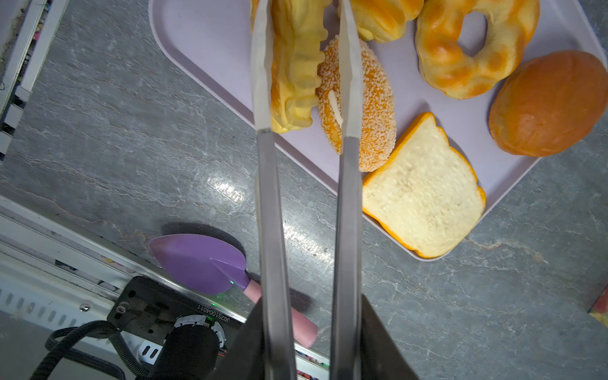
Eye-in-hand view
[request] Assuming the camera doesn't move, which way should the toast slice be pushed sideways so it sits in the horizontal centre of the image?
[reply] Left
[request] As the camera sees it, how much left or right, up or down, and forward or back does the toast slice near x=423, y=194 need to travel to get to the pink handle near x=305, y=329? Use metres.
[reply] 0.127 meters to the left, 0.150 meters down, 0.025 meters forward
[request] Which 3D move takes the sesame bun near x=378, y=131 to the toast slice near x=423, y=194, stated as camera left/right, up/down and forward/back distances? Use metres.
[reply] 0.066 meters to the right, 0.050 meters down, 0.056 meters forward
